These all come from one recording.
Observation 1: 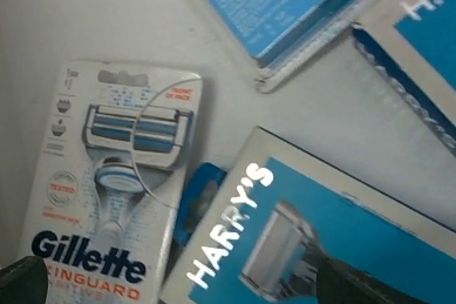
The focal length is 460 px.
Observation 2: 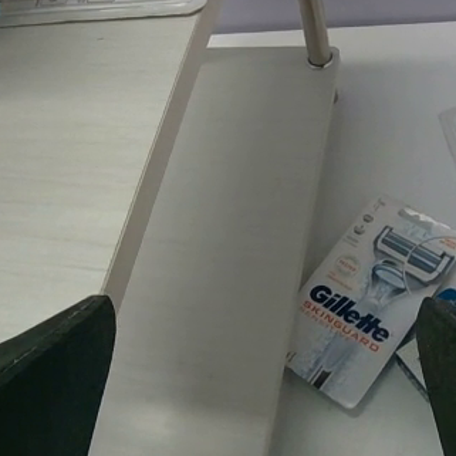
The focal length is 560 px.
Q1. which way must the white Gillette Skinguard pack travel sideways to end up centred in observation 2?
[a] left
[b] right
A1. [a]

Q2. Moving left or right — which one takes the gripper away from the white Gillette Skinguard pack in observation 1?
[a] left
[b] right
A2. [b]

